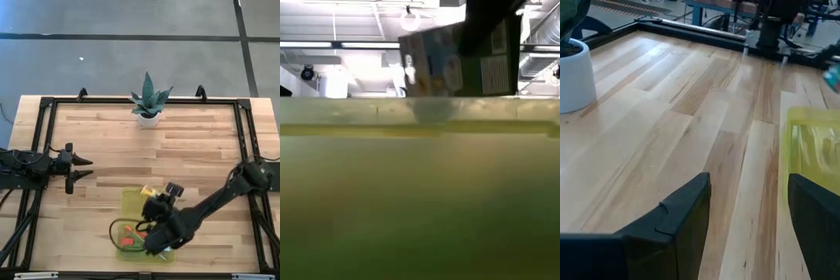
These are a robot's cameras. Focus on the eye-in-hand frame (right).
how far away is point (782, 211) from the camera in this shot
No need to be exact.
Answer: 24 cm
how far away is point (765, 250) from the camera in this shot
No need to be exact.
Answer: 21 cm
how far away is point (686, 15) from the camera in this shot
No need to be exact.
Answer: 414 cm
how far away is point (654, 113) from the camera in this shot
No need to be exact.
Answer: 38 cm
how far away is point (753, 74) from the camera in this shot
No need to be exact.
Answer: 55 cm
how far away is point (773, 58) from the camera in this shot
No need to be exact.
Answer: 65 cm
